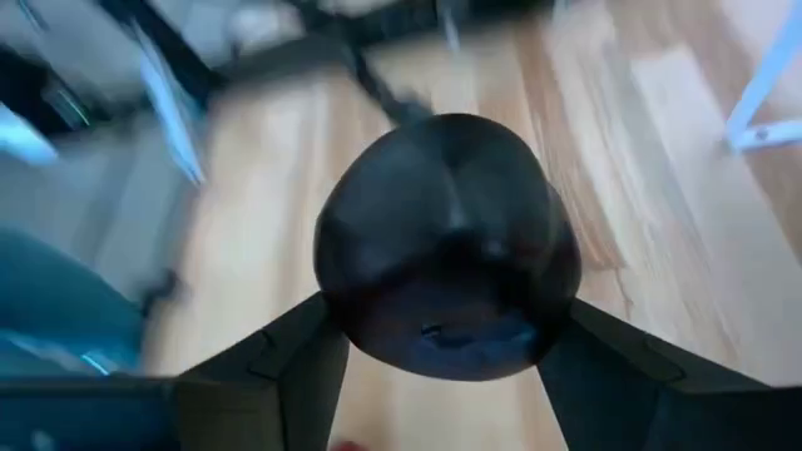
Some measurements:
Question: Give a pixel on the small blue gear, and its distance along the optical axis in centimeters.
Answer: not in the image

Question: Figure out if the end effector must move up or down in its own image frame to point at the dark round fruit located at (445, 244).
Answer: up

